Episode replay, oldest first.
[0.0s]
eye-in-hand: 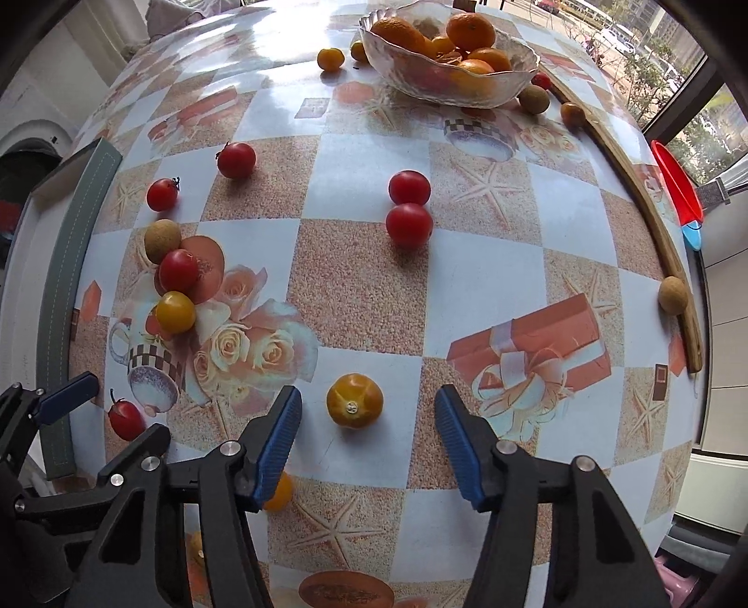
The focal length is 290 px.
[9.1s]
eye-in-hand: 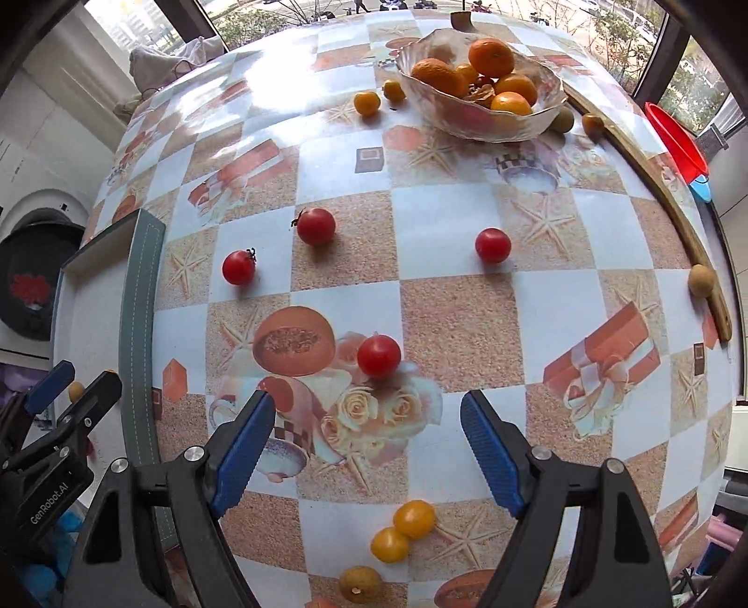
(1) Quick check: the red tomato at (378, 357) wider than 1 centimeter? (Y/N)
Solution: Y
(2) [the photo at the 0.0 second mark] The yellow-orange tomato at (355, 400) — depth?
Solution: 10.5 centimeters
